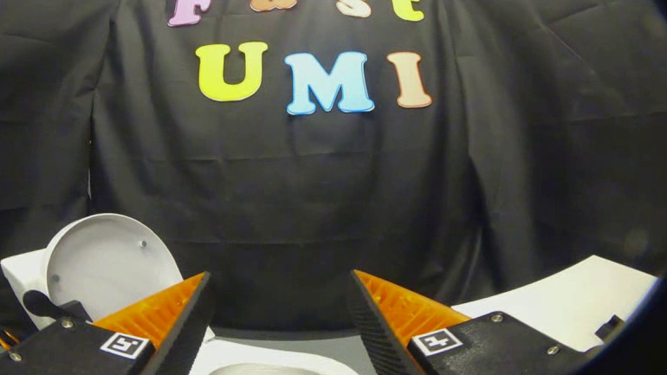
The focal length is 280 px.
Tell me how far into the scene the point at (268, 274) sits, measured from the camera. A rough figure will do.
1141 mm.

Measure how far the point at (191, 238) and the point at (380, 181) are from each other. A rough figure will do.
843 mm.

How far off is the point at (253, 307) from whoever took this picture? A rough figure will do.
1153 mm.

how far is it the point at (352, 22) to the point at (268, 274)
A rough figure will do.
1364 mm.

Please report the distance between the lens and the point at (191, 238). A rough figure will do.
1060 mm.

